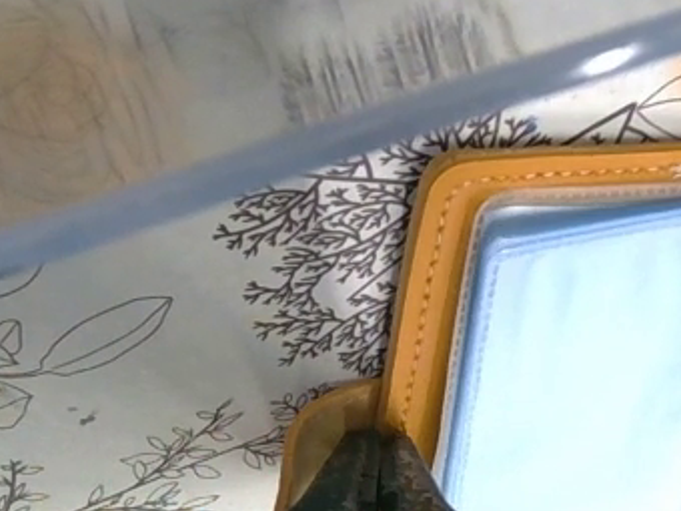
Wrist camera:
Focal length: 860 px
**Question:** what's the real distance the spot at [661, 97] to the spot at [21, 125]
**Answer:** 8.6 centimetres

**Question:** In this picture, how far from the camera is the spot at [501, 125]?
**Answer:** 12.0 centimetres

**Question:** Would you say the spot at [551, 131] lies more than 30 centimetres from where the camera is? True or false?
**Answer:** False

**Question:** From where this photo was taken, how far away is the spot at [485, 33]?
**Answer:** 11.2 centimetres

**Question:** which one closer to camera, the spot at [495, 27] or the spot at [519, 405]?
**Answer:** The spot at [495, 27]

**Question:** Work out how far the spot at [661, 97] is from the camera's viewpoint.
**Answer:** 12.4 centimetres

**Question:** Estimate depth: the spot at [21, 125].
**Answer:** 10.2 centimetres

